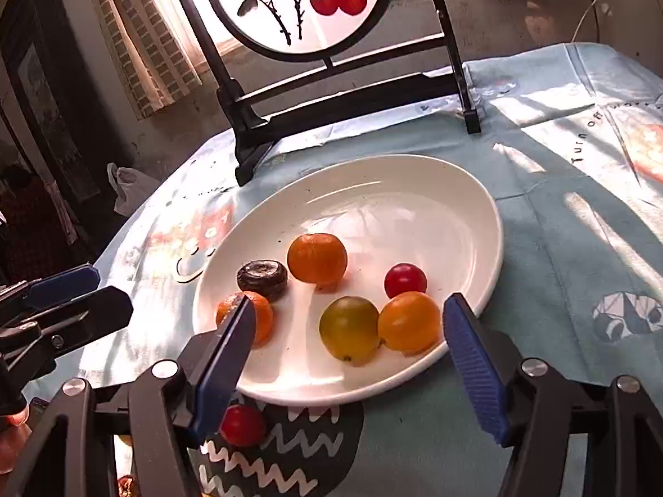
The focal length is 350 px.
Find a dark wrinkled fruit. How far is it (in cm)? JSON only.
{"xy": [264, 277], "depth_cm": 27.3}
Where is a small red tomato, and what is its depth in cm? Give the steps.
Location: (405, 277)
Edges: (384, 283), (425, 276)
Size in the image = sqrt((425 - 384)^2 + (283 - 276)^2) = 42 px
Actual size ≈ 2.7 cm
Distance = focal length * actual size / size in the image = 350 * 2.7 / 42 = 22.5 cm
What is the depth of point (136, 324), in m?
0.326
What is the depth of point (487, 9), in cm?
85.3
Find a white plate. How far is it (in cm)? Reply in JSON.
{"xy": [395, 208], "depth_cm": 31.9}
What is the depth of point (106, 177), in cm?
139.2
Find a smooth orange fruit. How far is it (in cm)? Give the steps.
Location: (317, 257)
Edges: (287, 259), (347, 259)
Size in the image = 347 - 287 = 60 px
Actual size ≈ 4.7 cm
Distance = focal length * actual size / size in the image = 350 * 4.7 / 60 = 27.4 cm
